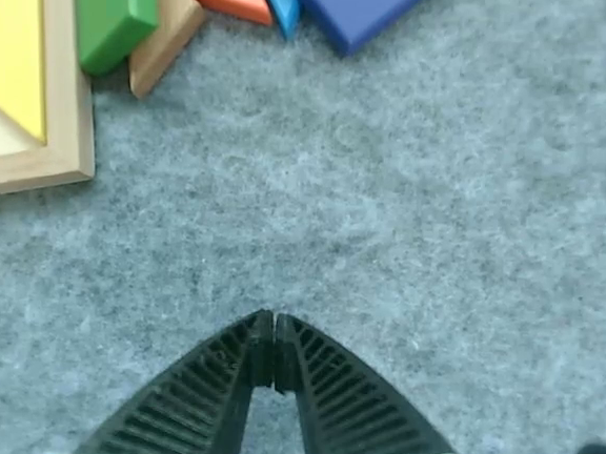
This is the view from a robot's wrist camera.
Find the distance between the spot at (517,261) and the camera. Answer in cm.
13 cm
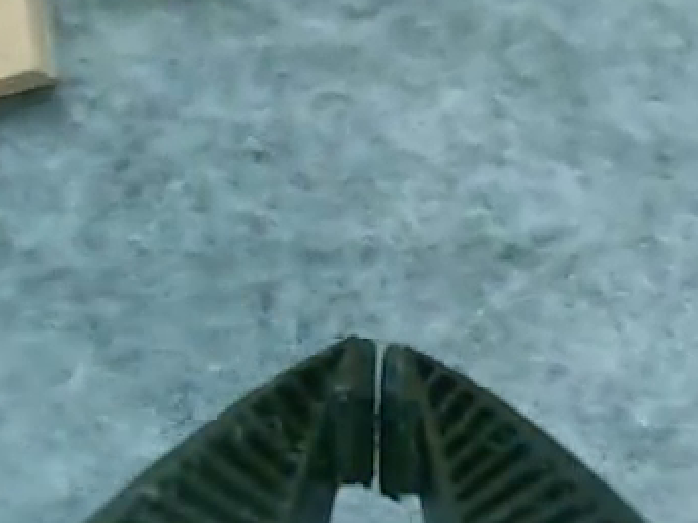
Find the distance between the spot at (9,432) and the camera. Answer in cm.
17 cm
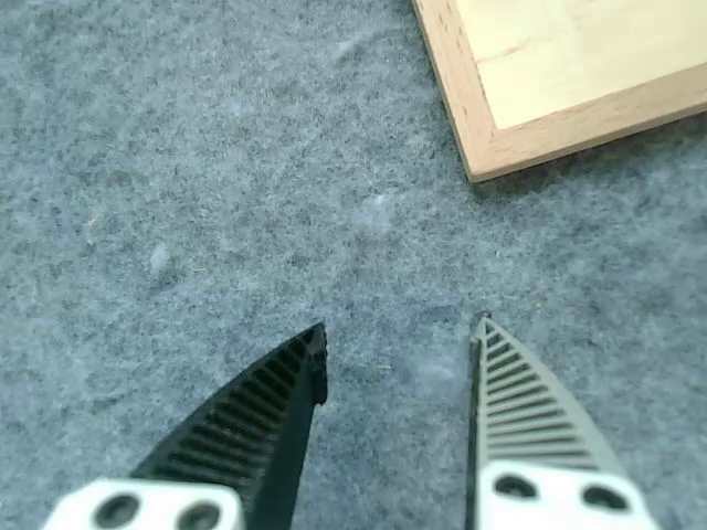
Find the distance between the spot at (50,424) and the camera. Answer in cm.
15 cm
